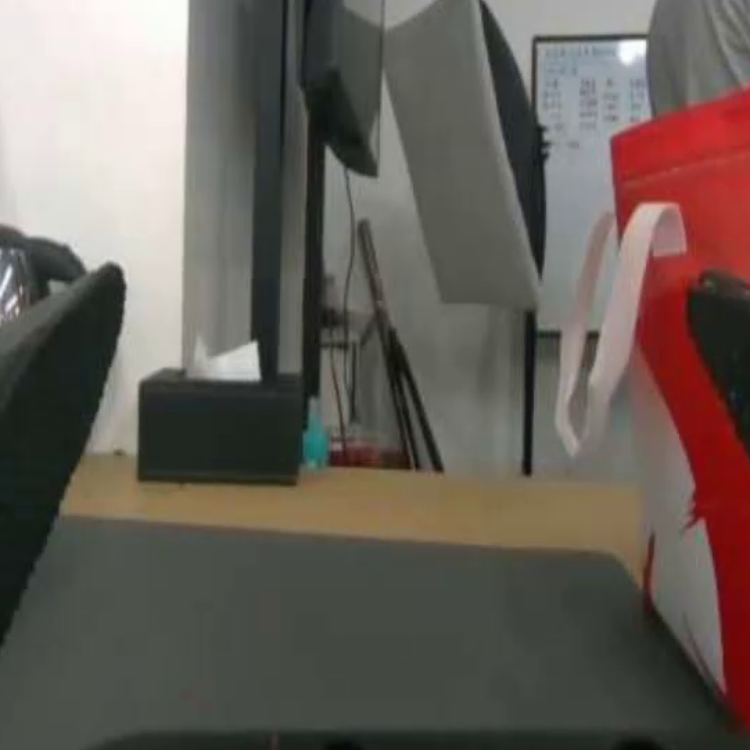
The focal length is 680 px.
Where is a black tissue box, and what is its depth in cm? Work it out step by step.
Position in the image: (205, 430)
Edge pixels: (139, 425), (302, 428)
Size in the image = sqrt((302 - 139)**2 + (428 - 425)**2) = 163 px
True size ~ 20.2 cm
Distance = focal length * true size / size in the image = 680 * 20.2 / 163 = 84.3 cm
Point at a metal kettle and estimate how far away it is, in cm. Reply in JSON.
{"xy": [2, 271], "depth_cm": 85.8}
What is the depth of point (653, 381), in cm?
41.9
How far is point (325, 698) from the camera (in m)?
0.430
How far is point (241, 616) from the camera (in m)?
0.530
